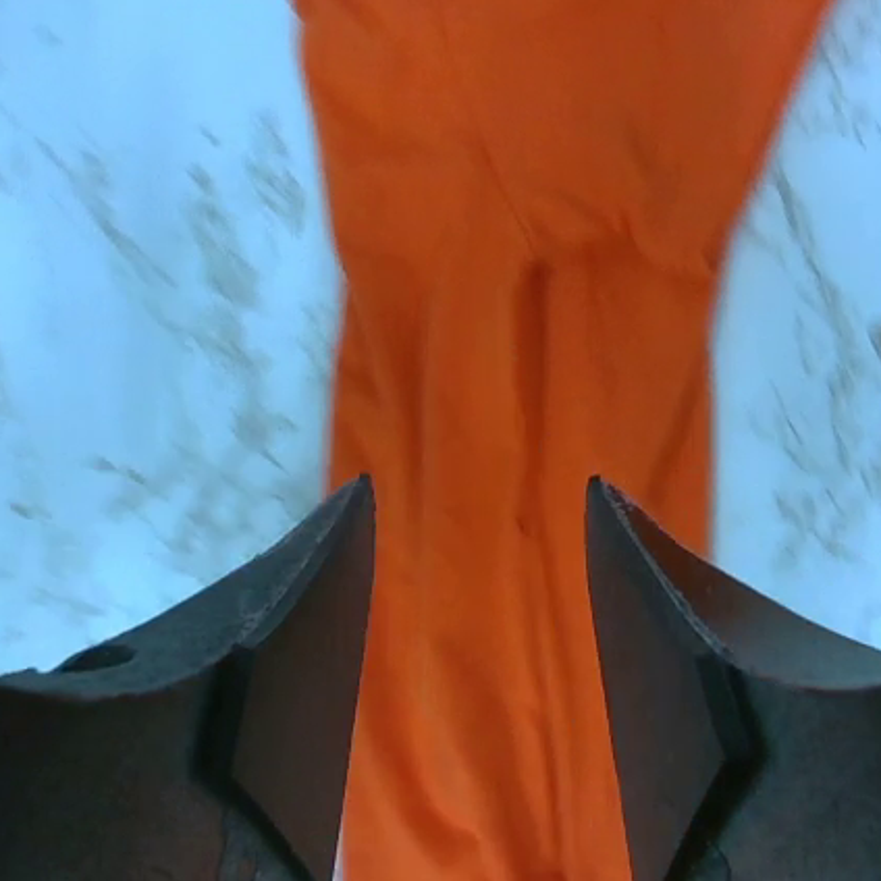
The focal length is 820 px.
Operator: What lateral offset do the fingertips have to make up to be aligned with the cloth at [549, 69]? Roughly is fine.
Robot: right: 3 cm
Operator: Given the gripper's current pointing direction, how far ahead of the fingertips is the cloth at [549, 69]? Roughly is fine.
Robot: 22 cm
